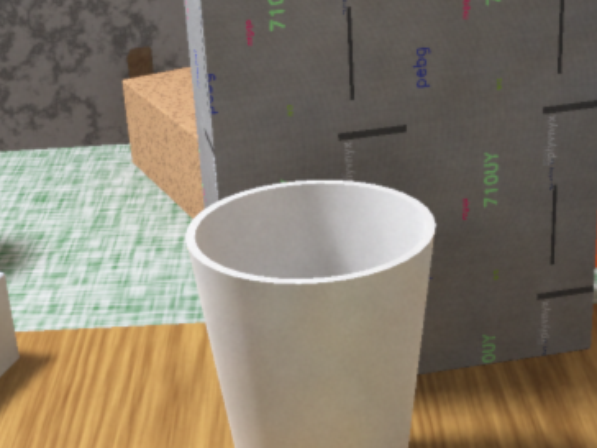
What distance separates pixel column 299, row 161 from the camera? I need it in cm. Answer: approximately 47.0 centimeters
How far does the camera sit from the cup located at column 317, row 343? I need it in cm. Answer: approximately 38.0 centimeters
How far does pixel column 314, row 61 lie from the point of view of this shot? I need it in cm. Answer: approximately 45.5 centimeters
